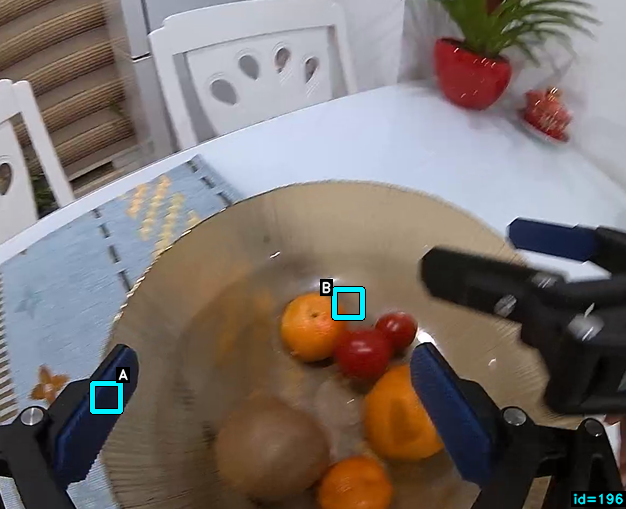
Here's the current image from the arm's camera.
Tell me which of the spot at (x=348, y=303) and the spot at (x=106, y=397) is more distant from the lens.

the spot at (x=348, y=303)

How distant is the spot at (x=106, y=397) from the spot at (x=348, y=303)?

19.7 cm

